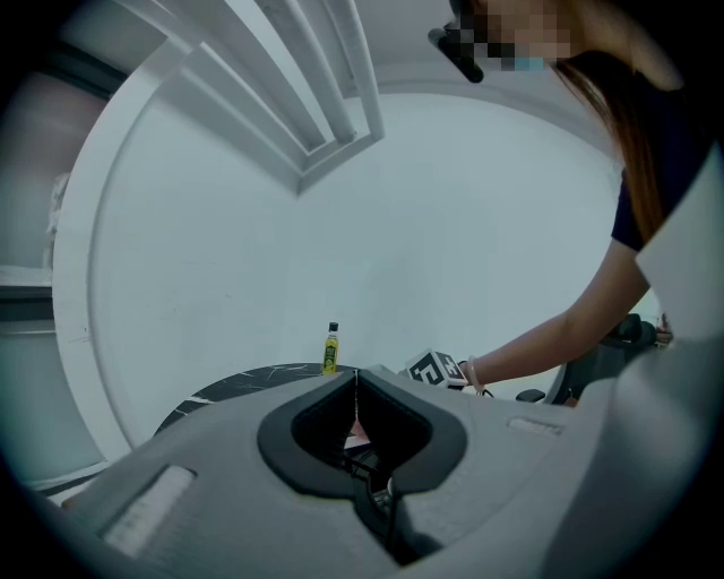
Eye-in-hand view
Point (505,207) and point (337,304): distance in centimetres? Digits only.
109.1
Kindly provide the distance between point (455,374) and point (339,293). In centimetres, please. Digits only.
77.1
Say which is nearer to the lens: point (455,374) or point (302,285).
point (455,374)
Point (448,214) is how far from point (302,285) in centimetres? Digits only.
92.3
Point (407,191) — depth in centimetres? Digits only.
85.2
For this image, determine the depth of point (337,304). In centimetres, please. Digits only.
95.7
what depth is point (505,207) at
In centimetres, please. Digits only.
72.0
